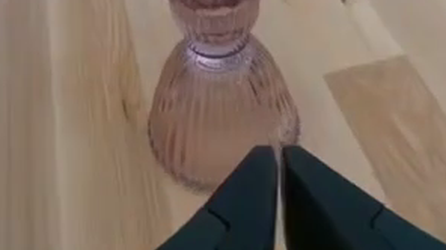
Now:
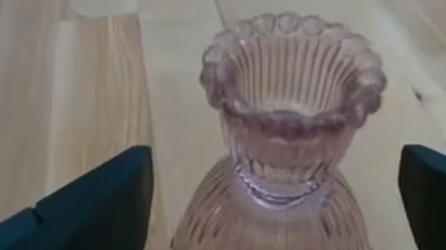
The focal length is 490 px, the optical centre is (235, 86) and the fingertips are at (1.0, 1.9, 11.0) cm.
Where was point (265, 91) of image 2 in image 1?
out of view
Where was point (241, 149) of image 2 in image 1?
[186, 24]
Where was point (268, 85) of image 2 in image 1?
out of view
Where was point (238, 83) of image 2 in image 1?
out of view
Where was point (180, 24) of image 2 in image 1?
out of view
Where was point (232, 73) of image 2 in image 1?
out of view
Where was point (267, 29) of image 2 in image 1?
out of view
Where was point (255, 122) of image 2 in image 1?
[188, 0]
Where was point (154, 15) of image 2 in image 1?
out of view
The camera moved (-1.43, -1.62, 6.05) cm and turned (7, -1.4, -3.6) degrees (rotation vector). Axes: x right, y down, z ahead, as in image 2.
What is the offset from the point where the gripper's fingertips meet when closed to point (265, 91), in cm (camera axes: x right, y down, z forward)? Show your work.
Same point in image 1: out of view, so can't triangulate
Depth by eye: about 11.2 cm
Right of the camera = (x - centre x) * depth / focal length = (265 - 235) * 11.2 / 490 = 0.7 cm
Down from the camera = (y - centre y) * depth / focal length = (91 - 86) * 11.2 / 490 = 0.1 cm
Offset = (right, down, depth) - fingertips = (0.7, 0.1, 11.2) - (1.0, 1.9, 11.0) = (-0.3, -1.8, 0.2) cm
Would the fingertips close on that exact spot? maybe
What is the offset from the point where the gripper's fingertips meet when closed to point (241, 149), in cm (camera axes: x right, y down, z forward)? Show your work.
Same point in image 1: (186, 24)
Lens distortion: small
Corrected for the turn = (186, 24) rotated by (-7, 1.4, 3.6) degrees = (201, 82)
Disparity in y = 82 - 149 = -67 px
Pixels from centre = 82 - 86 = -4 px
Depth = (focal length * move down - pixels from centre * move ahead) / disparity = (490 * (-1.62) - (-4) * 6.05) / (-67) = (-793.8 - (-24.2)) / (-67) = -769.6 / (-67) = 11.5 cm
Right of the camera = (x - centre x) * depth / focal length = (241 - 235) * 11.5 / 490 = 0.1 cm
Down from the camera = (y - centre y) * depth / focal length = (149 - 86) * 11.5 / 490 = 1.5 cm
Offset = (right, down, depth) - fingertips = (0.1, 1.5, 11.5) - (1.0, 1.9, 11.0) = (-0.9, -0.4, 0.5) cm
Would the fingertips close on that exact spot? maybe
